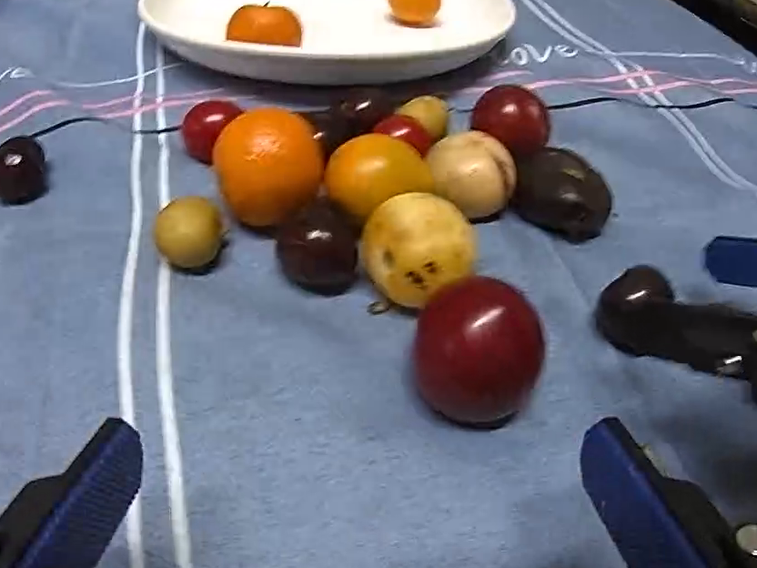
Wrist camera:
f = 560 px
Please work out how wide the dark red round fruit at (478,337) is. In inches, please. Number only. 1.5
Which one is closer up, the orange fruit at (266,152) or the dark red round fruit at (478,337)? dark red round fruit
